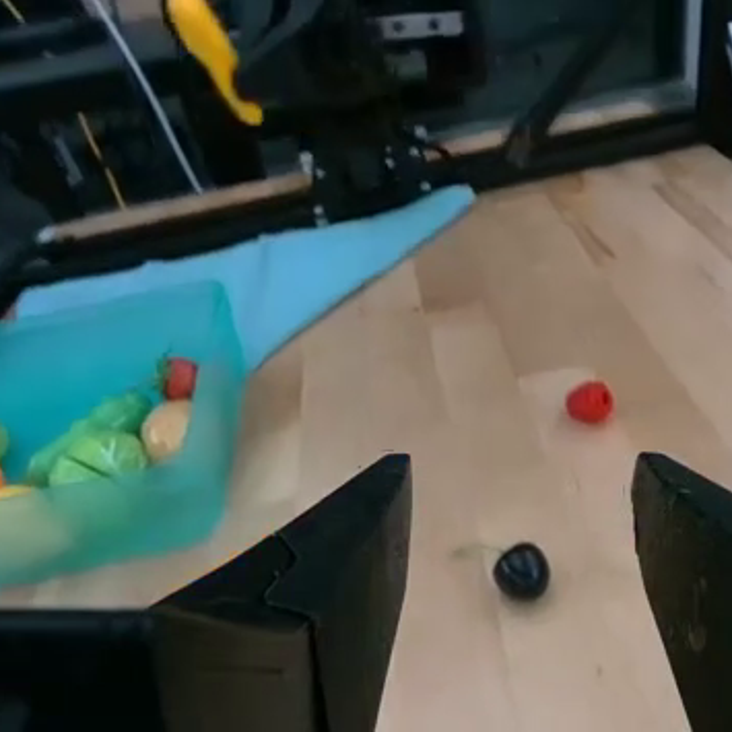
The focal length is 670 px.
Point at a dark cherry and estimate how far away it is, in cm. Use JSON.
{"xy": [522, 574], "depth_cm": 29.0}
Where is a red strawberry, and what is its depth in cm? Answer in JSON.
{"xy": [178, 372], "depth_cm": 43.2}
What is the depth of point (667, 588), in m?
0.091
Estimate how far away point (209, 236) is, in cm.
65.4
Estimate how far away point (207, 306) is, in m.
0.450
